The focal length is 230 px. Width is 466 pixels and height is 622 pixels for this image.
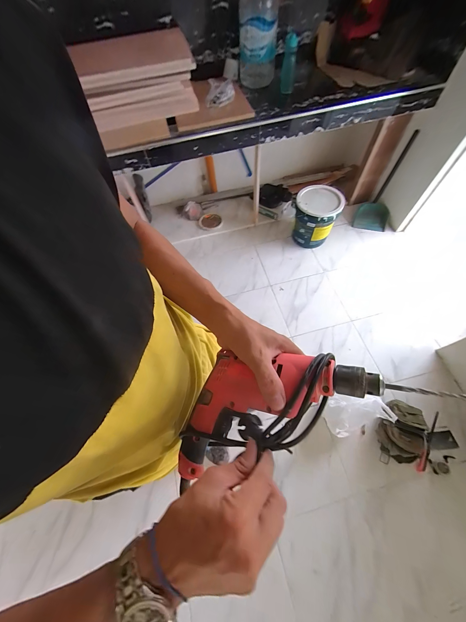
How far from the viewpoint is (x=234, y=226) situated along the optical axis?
70.38 inches

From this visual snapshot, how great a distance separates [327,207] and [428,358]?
102.5 cm

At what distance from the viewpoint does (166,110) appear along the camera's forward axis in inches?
46.82

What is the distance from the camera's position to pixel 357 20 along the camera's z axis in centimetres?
119.7

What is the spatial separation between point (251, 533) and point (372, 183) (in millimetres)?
2079

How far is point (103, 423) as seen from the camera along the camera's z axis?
213mm

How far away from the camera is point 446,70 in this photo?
1123 millimetres

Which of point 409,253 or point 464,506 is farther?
point 409,253

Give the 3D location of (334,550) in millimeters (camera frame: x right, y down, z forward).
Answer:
(407, 954, 909)

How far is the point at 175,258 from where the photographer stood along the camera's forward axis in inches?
13.31

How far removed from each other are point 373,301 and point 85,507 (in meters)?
1.926

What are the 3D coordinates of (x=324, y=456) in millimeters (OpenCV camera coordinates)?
(435, 690, 1083)

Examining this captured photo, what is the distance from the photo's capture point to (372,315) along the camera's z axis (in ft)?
4.512

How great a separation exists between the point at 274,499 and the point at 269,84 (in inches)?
69.34

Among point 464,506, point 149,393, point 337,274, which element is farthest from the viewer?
point 337,274

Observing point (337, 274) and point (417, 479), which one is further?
point (337, 274)

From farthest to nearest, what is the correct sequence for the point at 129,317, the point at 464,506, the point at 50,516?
the point at 50,516
the point at 464,506
the point at 129,317

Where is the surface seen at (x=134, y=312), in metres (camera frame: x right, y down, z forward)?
(-0.089, 0.001, 0.206)

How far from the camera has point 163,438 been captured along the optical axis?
306 mm

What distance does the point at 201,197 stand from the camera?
1.895 meters

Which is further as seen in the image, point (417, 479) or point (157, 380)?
point (417, 479)

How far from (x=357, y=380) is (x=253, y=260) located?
1.448 m

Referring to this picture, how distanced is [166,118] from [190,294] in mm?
1363
